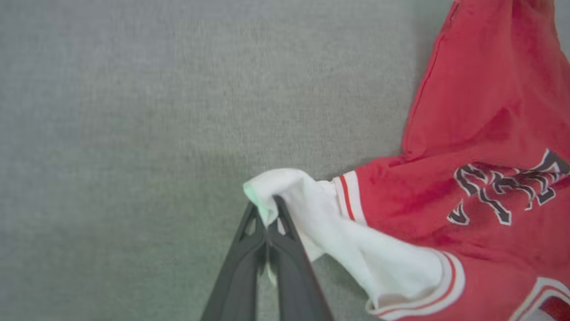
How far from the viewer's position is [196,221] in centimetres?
15.7

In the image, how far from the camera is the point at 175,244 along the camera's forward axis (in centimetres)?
15.1

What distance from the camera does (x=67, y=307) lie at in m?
0.13

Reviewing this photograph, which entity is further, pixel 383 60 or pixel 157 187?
pixel 383 60

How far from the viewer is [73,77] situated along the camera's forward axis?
0.550 ft

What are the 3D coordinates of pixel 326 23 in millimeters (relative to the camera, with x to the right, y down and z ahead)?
(38, -127, 229)

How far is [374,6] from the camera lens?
253mm

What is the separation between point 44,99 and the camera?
16.0 centimetres

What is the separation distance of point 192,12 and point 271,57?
7.9 centimetres

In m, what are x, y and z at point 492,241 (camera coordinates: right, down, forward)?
(0.149, 0.058, 0.180)

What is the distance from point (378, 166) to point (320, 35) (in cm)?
12.7

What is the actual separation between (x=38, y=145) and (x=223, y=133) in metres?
0.12

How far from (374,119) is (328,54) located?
70 mm

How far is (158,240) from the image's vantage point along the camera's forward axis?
0.490ft

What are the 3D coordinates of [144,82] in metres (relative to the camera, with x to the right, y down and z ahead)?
(-0.105, -0.058, 0.175)

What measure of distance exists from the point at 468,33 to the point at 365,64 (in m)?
0.11

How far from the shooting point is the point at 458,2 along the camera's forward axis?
24.6cm

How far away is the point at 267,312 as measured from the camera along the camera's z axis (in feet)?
0.51

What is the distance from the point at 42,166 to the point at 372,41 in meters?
0.28

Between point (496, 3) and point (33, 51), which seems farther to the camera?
point (496, 3)

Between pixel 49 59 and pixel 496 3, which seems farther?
pixel 496 3
